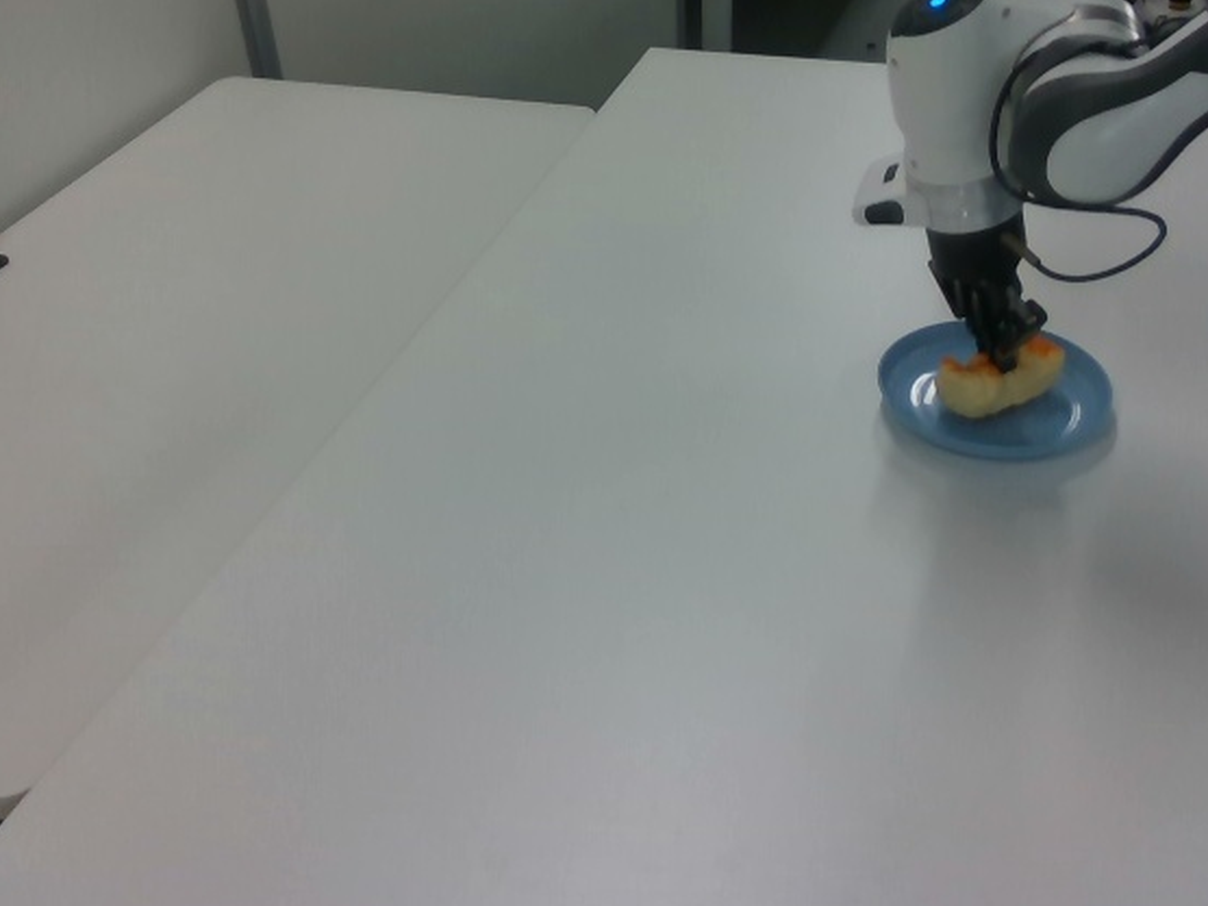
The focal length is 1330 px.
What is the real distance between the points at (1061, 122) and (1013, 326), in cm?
24.1
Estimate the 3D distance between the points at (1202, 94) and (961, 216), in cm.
20.7
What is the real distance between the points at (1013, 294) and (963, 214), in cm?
10.1
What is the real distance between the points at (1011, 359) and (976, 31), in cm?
32.6
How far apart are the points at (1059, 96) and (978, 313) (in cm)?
27.2
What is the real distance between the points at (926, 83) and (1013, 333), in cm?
23.9
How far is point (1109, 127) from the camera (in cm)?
84.4
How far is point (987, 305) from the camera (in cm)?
108.8
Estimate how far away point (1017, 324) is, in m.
1.055
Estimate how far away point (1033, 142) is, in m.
0.873
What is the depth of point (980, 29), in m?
0.911
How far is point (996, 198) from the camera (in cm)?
99.4
